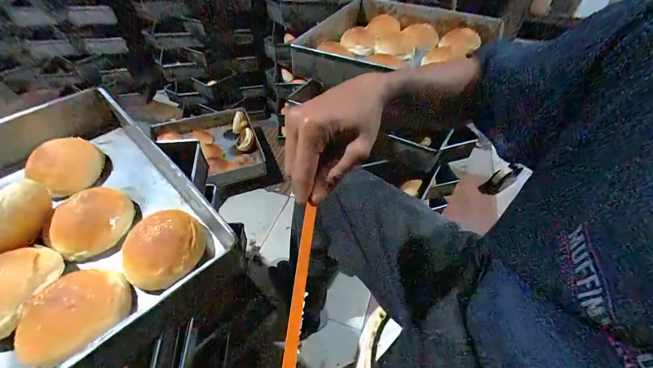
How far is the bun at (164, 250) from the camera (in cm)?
35.5
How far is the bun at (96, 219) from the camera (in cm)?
37.9
